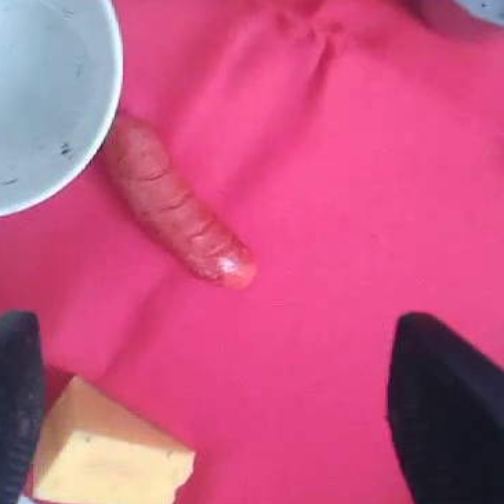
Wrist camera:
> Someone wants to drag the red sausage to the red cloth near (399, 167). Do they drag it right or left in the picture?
right
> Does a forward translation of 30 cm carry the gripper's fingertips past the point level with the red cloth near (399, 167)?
yes
